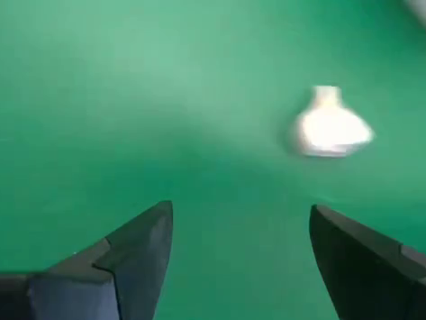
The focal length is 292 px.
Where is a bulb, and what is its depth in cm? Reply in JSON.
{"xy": [330, 129], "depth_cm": 15.7}
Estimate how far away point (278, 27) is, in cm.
17.1
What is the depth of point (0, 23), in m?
0.153
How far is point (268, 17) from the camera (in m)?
0.169
